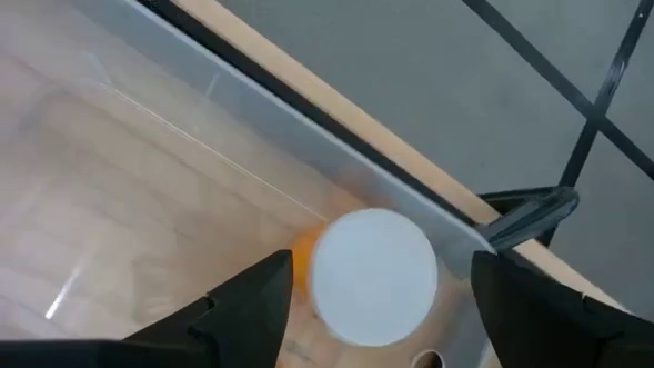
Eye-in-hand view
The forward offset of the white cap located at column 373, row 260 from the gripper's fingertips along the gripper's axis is 0.8 centimetres.
